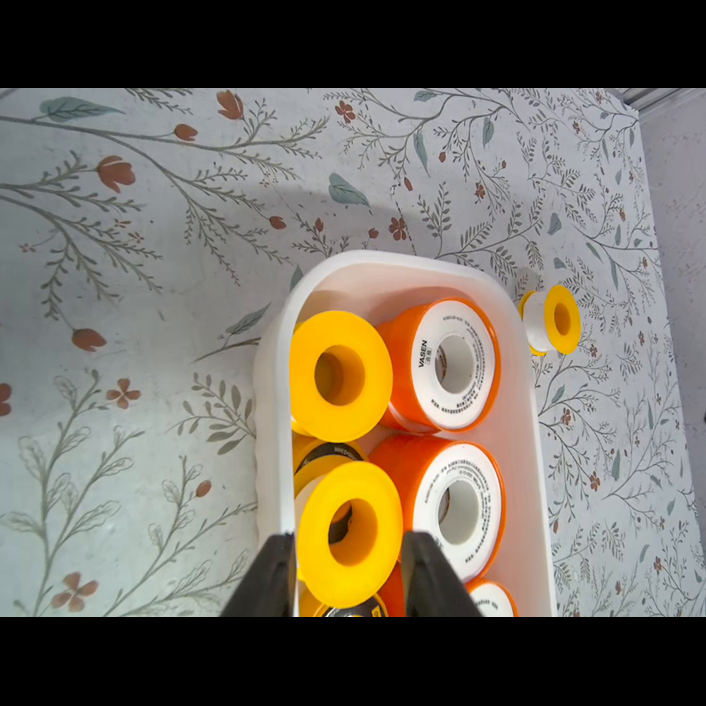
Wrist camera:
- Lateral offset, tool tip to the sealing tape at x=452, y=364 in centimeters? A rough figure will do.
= right 6
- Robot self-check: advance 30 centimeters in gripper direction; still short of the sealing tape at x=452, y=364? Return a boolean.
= False
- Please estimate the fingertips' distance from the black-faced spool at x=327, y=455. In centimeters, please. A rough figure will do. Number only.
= 9
